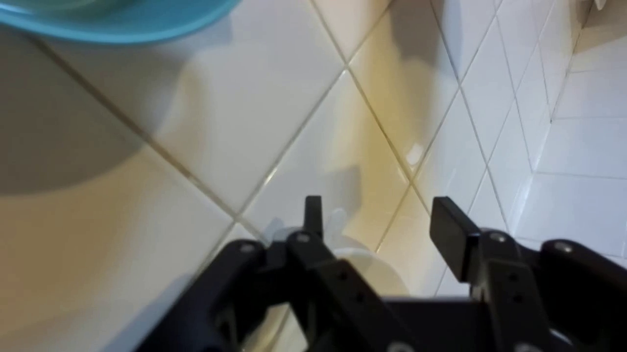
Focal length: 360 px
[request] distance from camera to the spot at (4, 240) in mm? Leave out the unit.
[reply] 111
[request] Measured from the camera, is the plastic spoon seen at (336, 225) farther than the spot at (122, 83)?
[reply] Yes
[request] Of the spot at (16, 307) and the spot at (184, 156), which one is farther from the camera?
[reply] spot at (184, 156)
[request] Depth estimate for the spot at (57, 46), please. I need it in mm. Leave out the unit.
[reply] 116
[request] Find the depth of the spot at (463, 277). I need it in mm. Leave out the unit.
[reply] 137
